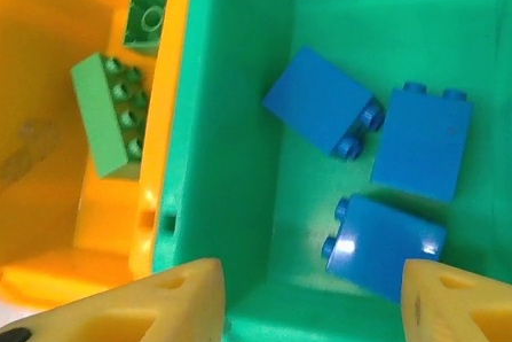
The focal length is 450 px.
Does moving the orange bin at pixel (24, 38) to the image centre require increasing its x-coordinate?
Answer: yes
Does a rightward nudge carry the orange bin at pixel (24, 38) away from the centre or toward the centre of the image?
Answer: toward the centre
